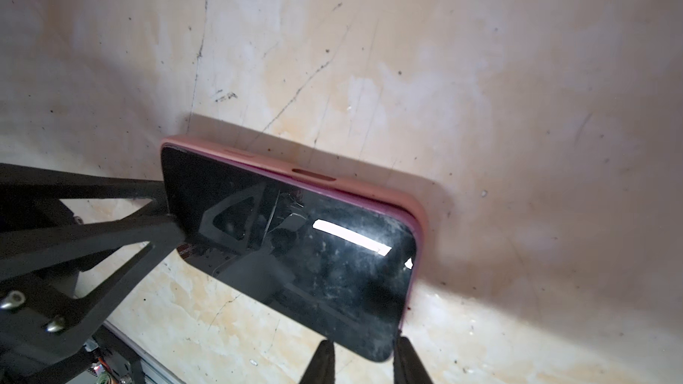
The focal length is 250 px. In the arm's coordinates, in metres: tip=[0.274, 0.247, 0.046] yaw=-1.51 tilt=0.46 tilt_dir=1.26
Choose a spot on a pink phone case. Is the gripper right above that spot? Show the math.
Pink phone case: pixel (390, 202)
Spot straight below the gripper: (378, 328)
Offset right in the picture ~ 0.002 m
Offset up in the picture ~ 0.053 m
Picture right, in the arm's axes = (cos(yaw), sin(yaw)) = (cos(-1.51), sin(-1.51)) = (0.061, -0.998)
Picture up, in the arm's axes = (-sin(yaw), cos(yaw)) = (0.998, 0.061)
Move = offset right * picture right + offset up * picture up = 0.002 * (0.061, -0.998) + 0.053 * (0.998, 0.061) = (0.053, 0.001) m
New position = tip + move = (0.274, 0.247) + (0.053, 0.001) = (0.327, 0.248) m
Length of the move = sqrt(0.053**2 + 0.001**2) = 0.053 m
Lined up (within 0.02 m)? 0.053 >= 0.02, so no
